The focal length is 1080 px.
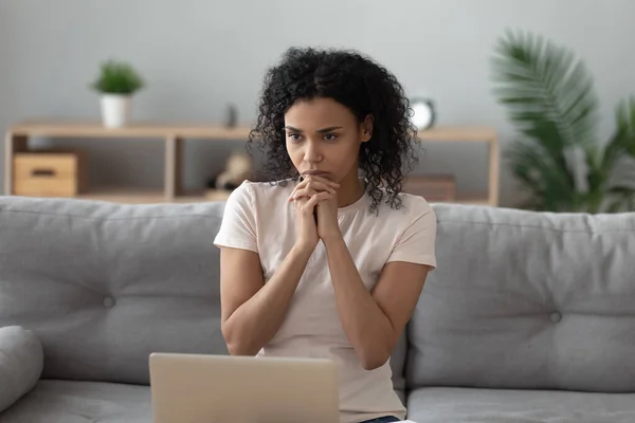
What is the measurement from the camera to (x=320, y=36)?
4.37 m

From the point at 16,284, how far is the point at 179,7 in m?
2.25

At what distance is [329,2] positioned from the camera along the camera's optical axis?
4.36 m

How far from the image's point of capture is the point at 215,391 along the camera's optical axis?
157 centimetres

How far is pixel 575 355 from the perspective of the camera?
234cm

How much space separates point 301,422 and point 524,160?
2.91 m

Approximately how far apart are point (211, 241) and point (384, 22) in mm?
2217

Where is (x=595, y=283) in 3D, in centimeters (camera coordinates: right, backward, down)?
(61, -236, 16)

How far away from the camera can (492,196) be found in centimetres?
414

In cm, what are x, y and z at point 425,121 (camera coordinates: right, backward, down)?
(42, -417, -35)

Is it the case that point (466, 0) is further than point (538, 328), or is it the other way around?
point (466, 0)

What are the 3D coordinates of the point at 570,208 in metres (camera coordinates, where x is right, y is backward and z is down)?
(1.00, -4.23, -0.01)

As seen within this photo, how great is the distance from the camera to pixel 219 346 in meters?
2.35

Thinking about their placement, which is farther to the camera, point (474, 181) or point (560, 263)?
point (474, 181)

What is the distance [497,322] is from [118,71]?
2.32 m

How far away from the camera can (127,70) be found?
4.22 meters

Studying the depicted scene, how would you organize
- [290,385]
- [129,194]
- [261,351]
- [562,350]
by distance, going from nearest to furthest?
[290,385], [261,351], [562,350], [129,194]

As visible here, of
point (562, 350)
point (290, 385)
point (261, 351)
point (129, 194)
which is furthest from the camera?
point (129, 194)

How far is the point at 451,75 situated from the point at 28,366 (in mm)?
2611

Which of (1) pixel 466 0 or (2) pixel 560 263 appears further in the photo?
(1) pixel 466 0

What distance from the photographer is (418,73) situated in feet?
14.4

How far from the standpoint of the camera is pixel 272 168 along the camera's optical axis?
2.10 meters

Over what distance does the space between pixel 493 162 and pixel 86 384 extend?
2211mm
